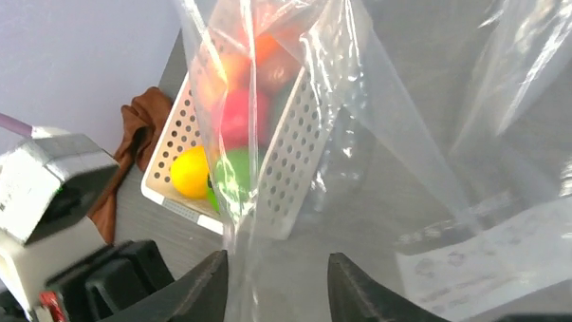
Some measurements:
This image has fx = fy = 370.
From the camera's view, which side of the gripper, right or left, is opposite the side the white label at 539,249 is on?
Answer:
left
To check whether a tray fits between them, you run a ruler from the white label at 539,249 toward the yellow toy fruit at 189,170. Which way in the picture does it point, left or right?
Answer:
left
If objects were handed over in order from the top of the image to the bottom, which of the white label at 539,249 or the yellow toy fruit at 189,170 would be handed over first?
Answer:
the yellow toy fruit
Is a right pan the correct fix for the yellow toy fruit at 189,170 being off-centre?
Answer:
no
